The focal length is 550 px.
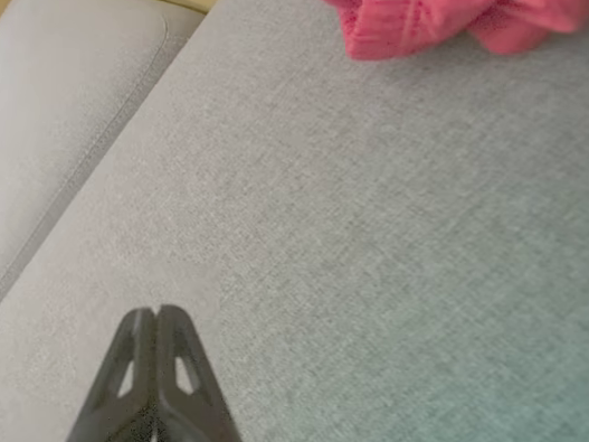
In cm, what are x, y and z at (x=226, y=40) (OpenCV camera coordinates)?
(-3.9, -10.0, 32.0)

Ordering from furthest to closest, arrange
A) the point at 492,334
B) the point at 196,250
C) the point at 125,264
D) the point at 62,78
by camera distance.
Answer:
1. the point at 62,78
2. the point at 125,264
3. the point at 196,250
4. the point at 492,334

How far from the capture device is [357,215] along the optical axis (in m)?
0.18

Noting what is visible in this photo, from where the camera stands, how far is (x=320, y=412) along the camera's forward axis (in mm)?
153

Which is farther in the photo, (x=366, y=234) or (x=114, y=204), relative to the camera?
(x=114, y=204)

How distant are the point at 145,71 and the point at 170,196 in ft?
1.17

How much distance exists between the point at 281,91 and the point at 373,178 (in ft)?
0.26

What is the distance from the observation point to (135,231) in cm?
26.6

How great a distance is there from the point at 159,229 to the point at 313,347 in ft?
0.37

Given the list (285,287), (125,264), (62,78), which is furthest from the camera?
(62,78)

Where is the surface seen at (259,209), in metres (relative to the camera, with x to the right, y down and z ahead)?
(-0.013, -0.004, 0.210)

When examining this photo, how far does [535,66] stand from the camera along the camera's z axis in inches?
6.63

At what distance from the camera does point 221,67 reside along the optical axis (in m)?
0.30

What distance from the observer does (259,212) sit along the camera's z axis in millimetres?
210

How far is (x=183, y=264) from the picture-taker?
0.734ft

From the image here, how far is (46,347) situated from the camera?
269mm

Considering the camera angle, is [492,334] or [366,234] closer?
[492,334]

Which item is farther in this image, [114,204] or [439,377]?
[114,204]

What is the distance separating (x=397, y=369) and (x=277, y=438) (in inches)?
1.53

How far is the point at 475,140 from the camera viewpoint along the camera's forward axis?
0.553ft

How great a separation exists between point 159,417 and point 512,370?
3.44 inches

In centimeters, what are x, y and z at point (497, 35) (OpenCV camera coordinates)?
(5.2, -4.9, 16.9)
